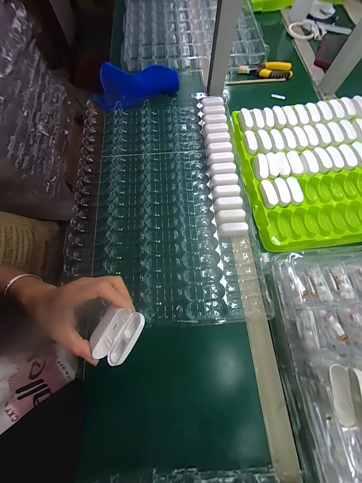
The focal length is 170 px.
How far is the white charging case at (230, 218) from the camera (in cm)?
37.2
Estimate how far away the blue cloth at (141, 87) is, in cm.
49.3
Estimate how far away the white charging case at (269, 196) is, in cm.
38.1
